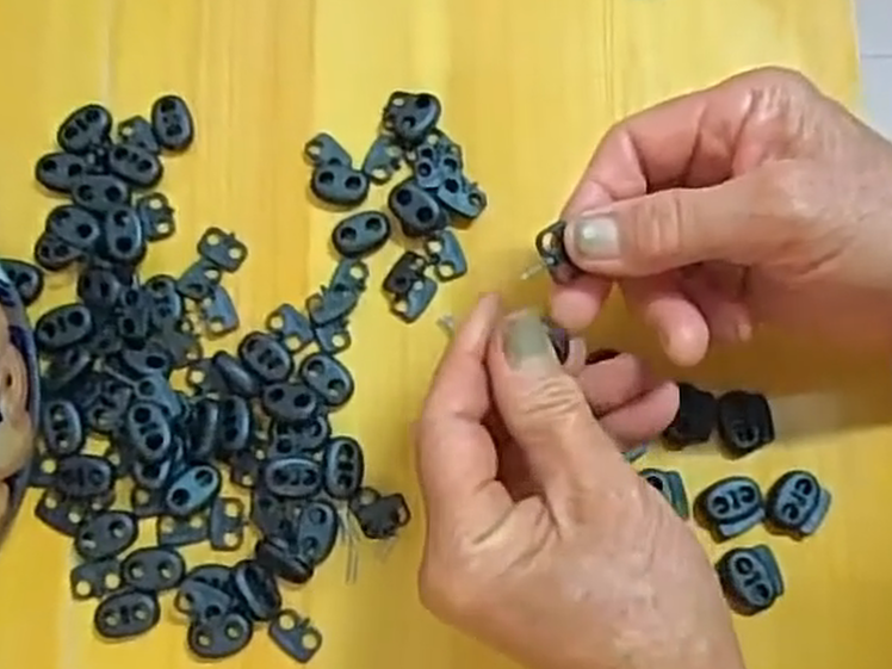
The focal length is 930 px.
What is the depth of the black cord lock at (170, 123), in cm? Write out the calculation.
Edges: (172, 94), (172, 152)
Actual size ≈ 2.2 cm
Apparent size = 152 − 94 = 58 px
Depth = focal length × actual size / apparent size = 930 × 2.2 / 58 = 35.3 cm
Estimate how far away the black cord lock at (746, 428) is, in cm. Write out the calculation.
Edges: (740, 391), (740, 456)
Actual size ≈ 2.4 cm
Apparent size = 456 − 391 = 65 px
Depth = focal length × actual size / apparent size = 930 × 2.4 / 65 = 34.3 cm
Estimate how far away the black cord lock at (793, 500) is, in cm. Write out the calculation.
Edges: (797, 469), (797, 540)
Actual size ≈ 2.5 cm
Apparent size = 540 − 469 = 71 px
Depth = focal length × actual size / apparent size = 930 × 2.5 / 71 = 32.7 cm
